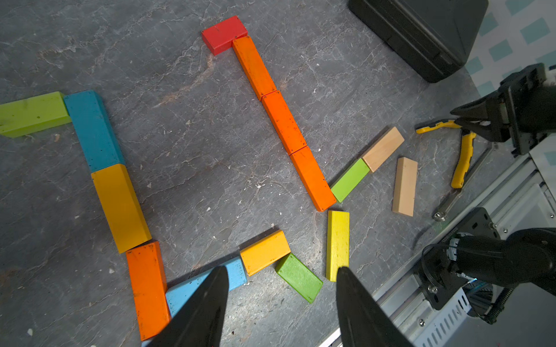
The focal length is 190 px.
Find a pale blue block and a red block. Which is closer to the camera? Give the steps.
Pale blue block: pixel (84, 104), depth ≈ 22.3 cm
Red block: pixel (219, 36), depth ≈ 27.9 cm
Depths: 22.3 < 27.9
Answer: pale blue block
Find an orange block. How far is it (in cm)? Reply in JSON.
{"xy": [147, 276], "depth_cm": 21.2}
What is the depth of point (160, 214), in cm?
23.7
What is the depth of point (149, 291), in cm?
21.0
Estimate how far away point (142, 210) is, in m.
0.233
